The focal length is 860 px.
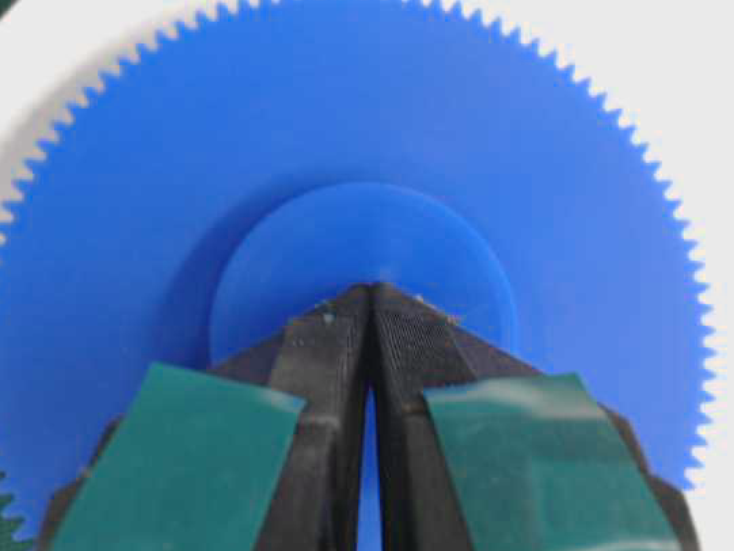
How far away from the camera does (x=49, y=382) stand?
0.522 ft

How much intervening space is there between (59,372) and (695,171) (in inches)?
5.08

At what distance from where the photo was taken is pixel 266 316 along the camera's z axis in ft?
0.53

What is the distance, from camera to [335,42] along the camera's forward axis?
0.16 metres

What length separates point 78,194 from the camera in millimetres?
160

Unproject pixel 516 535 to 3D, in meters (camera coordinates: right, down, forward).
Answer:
(0.011, 0.020, 0.066)

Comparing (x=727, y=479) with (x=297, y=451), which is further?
(x=727, y=479)

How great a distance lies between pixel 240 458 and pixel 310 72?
0.341 feet

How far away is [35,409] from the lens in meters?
0.16

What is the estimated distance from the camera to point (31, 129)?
159mm

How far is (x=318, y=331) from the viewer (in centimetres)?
11.8

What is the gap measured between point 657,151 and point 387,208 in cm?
5.6

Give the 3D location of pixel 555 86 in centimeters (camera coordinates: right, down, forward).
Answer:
(3.6, -3.6, 16.7)

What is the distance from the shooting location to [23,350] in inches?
6.26

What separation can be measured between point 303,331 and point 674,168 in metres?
0.09

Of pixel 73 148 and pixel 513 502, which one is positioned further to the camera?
pixel 73 148

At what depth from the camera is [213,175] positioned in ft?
0.53

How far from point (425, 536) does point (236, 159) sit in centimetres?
10.8

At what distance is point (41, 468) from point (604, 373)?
0.11m

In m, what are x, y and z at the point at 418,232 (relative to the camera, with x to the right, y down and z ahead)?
(0.010, -0.008, 0.163)
